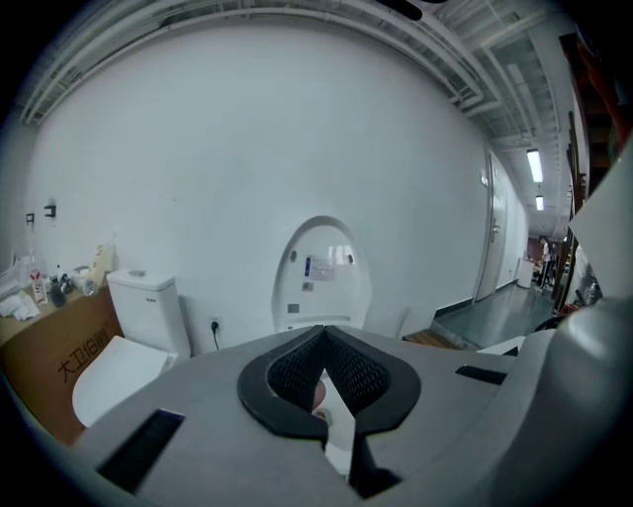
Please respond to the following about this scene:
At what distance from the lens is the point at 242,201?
60.6cm

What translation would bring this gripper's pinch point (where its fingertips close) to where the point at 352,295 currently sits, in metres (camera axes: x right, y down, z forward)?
(0.146, 0.150, 0.569)

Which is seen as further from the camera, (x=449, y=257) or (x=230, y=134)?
(x=449, y=257)

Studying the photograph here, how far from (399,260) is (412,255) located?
12.7cm

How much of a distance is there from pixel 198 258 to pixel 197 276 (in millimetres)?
91

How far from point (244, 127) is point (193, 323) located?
1.045m

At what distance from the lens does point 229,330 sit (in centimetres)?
68.4

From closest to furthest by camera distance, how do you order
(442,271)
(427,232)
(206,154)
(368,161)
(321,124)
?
(206,154) → (321,124) → (368,161) → (427,232) → (442,271)

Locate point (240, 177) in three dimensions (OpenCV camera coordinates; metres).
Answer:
(-0.355, -0.336, 0.586)

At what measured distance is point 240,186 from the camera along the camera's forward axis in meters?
0.593

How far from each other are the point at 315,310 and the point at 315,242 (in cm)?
30.4

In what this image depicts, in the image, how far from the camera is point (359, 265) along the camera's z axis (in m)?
0.681

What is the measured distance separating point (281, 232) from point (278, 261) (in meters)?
0.176

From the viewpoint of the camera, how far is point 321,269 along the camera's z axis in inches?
25.73

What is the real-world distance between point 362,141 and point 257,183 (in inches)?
23.81

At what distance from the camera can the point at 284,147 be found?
60.9 cm

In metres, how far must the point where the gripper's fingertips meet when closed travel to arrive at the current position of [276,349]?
0.048

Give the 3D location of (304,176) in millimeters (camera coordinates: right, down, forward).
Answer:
(-74, -355, 655)

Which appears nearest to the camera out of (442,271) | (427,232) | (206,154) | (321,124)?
(206,154)

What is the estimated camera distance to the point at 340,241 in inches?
26.71

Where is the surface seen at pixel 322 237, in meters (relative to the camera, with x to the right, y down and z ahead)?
(0.014, -0.068, 0.660)

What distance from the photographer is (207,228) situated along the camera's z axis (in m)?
0.585

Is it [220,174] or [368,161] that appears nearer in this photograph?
[220,174]

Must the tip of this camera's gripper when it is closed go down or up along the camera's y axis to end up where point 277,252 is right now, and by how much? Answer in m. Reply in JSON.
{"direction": "up", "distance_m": 0.055}

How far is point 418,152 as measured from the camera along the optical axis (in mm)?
802

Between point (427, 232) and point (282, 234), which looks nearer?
point (282, 234)

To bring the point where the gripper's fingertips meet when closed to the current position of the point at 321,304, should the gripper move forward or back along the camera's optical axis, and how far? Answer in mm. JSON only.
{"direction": "forward", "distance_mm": 537}
